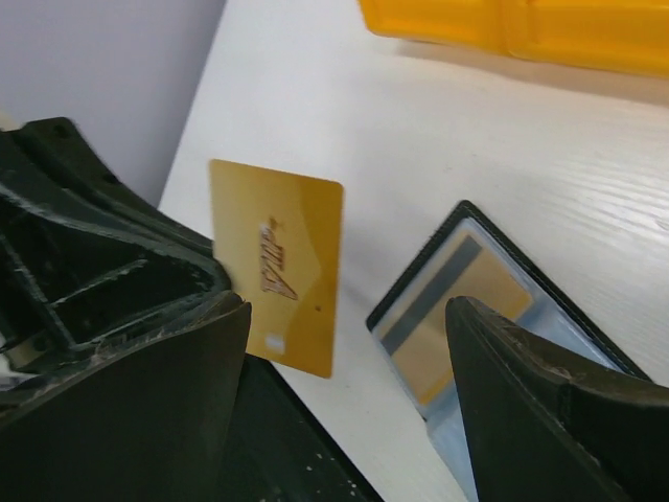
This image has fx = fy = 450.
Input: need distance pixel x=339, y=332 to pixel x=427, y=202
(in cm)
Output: 11.1
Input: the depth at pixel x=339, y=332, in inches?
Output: 12.6
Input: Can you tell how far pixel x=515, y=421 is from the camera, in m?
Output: 0.087
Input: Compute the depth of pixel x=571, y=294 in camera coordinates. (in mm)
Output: 204
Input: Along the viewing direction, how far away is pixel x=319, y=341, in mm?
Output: 177
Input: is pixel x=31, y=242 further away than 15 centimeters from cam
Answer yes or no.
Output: Yes
